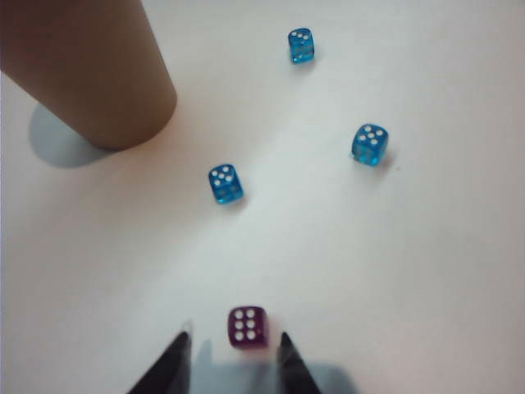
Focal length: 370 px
What's the depth to the tiny purple die at 247,327, in mm? Digits only. Answer: 121
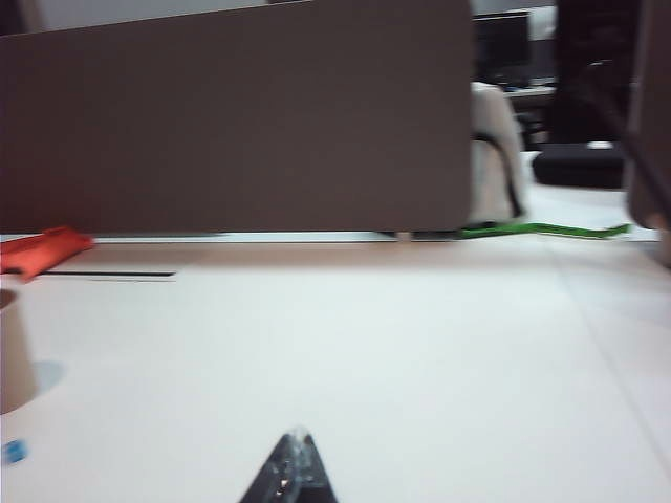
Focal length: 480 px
What's the depth to the cup at 14,356, in mm? Digits only. Answer: 411
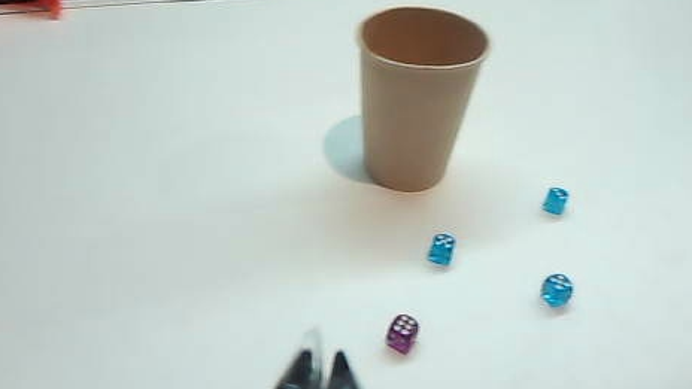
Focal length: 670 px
What's the depth to the purple dice at 403,334, in mm? Digits only. Answer: 309
